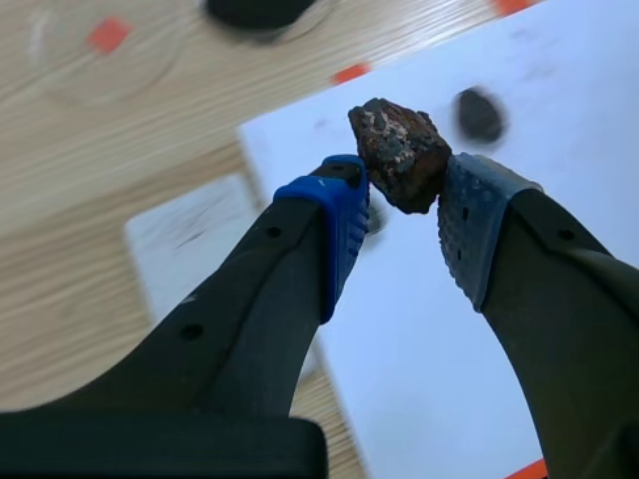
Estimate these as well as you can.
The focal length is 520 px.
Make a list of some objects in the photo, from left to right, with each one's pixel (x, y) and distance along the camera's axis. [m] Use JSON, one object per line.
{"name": "white paper sheet", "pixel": [179, 243], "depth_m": 0.241}
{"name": "small black stone", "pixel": [480, 118], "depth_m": 0.248}

